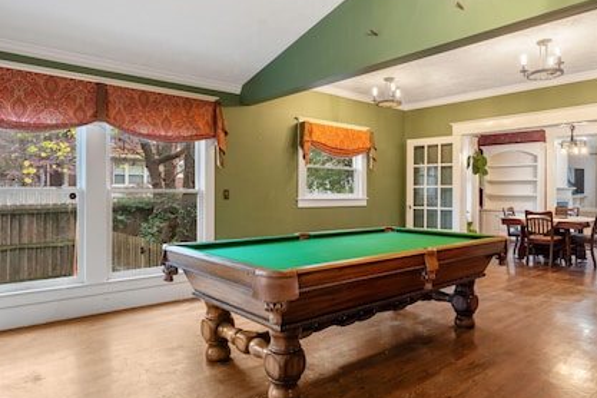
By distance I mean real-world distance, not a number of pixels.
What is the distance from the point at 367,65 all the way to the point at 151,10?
1768 mm

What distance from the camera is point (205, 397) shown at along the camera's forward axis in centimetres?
243

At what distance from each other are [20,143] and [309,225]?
3217 millimetres

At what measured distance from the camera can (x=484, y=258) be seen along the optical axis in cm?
329

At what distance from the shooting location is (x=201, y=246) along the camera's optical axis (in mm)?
3068

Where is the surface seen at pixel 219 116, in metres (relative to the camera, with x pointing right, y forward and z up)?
(-0.85, 4.71, 0.90)

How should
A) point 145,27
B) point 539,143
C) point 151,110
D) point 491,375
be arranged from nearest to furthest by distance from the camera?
point 491,375
point 145,27
point 151,110
point 539,143

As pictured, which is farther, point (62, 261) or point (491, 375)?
point (62, 261)

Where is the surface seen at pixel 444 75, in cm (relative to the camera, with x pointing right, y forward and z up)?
(185, 516, 156)

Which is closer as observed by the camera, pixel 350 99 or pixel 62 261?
pixel 62 261

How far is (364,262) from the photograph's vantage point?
233cm

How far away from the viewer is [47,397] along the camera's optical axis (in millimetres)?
2506

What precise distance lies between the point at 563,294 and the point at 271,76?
3992 mm

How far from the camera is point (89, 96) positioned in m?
3.98

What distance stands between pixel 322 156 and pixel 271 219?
4.25 feet

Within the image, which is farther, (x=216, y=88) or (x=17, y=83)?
(x=216, y=88)

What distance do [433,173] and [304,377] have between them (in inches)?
185

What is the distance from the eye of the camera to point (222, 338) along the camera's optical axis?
2899 millimetres

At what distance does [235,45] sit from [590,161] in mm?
9131

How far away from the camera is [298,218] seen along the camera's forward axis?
5496mm

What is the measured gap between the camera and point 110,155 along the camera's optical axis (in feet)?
14.0

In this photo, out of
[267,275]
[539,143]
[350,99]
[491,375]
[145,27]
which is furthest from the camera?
[539,143]

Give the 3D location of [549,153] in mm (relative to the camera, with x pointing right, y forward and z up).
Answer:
(5077, 8149, 913)
